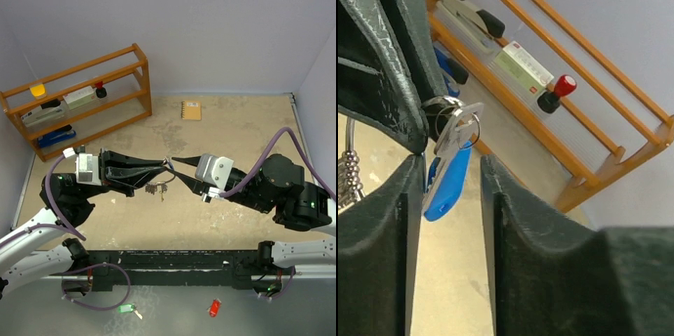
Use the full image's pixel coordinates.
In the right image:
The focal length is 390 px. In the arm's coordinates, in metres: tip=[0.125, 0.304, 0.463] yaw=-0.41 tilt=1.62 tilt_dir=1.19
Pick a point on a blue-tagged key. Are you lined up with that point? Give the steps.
Blue-tagged key: pixel (448, 174)
Spot straight below the gripper: (451, 161)
Gap right in the picture ≈ 0.000 m
Gap up in the picture ≈ -0.003 m
Picture right, in the arm's axes = (cos(yaw), sin(yaw)) = (cos(-0.41), sin(-0.41)) = (0.917, -0.399)
Picture up, in the arm's axes = (-sin(yaw), cos(yaw)) = (0.399, 0.917)
Move = gap right × picture right + gap up × picture up = 0.000 × (0.917, -0.399) + (-0.003) × (0.399, 0.917) = (-0.001, -0.003) m
New position = tip + move = (0.125, 0.304) + (-0.001, -0.003) = (0.124, 0.301) m
Distance to move = √((-0.001)² + (-0.003)²) = 0.003 m
Lined up (within 0.02 m)? 0.003 < 0.02, so yes
